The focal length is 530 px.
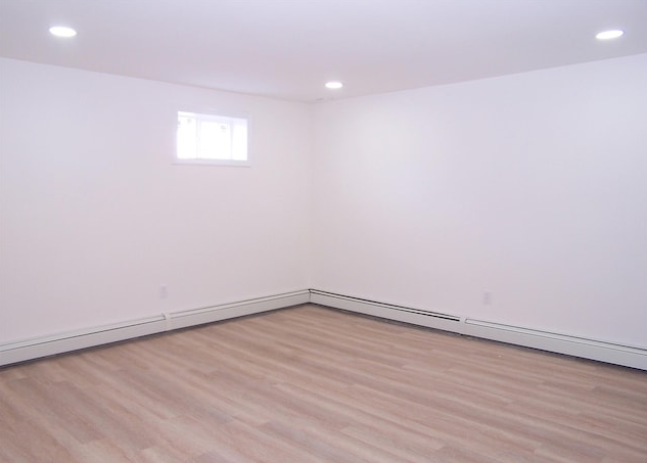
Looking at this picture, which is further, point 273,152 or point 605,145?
point 273,152

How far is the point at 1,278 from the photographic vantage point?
13.2 ft

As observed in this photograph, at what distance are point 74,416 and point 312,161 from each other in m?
3.93

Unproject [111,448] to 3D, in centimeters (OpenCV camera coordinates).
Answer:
(-112, 115, 279)

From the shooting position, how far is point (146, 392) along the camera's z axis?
3.53 m

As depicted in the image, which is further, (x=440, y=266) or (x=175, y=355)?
(x=440, y=266)

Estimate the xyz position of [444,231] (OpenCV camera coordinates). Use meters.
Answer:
(1.17, 0.00, 5.10)

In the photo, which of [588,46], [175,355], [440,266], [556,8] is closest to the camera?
[556,8]

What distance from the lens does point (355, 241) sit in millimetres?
5890

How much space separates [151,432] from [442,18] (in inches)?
114

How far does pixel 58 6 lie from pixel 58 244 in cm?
210

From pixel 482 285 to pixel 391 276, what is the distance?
103 cm

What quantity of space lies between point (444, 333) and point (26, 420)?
11.5ft

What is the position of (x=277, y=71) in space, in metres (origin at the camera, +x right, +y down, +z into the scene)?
(-0.39, -1.34, 4.40)

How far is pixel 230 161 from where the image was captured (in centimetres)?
550

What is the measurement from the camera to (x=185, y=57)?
3973 mm

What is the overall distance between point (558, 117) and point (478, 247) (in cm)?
132

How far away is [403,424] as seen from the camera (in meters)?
3.08

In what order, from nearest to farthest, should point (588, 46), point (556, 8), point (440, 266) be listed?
point (556, 8)
point (588, 46)
point (440, 266)

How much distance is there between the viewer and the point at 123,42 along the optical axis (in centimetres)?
356

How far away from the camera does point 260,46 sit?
3.64 meters

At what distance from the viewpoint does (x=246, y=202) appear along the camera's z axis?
18.6 ft
